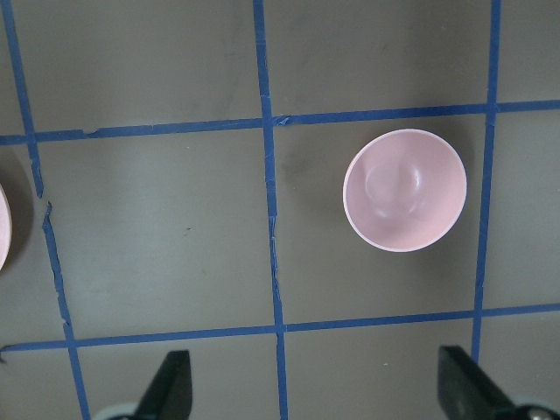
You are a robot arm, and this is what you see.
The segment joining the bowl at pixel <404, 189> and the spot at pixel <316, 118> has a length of 12.1 centimeters.
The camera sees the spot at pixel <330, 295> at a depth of 46.8 centimeters.
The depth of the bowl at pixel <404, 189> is 43.4 centimeters.
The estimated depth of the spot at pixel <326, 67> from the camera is 40.7 centimeters.
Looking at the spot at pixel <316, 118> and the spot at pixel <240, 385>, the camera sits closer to the spot at pixel <316, 118>.
